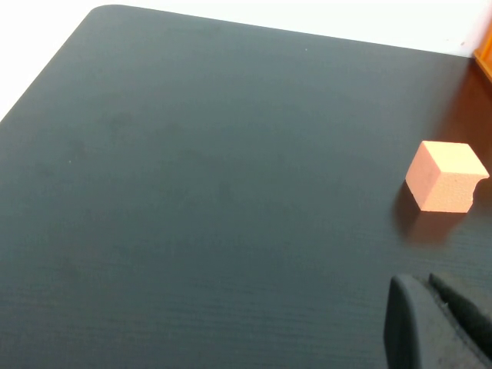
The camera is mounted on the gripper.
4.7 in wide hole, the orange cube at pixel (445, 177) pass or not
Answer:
yes
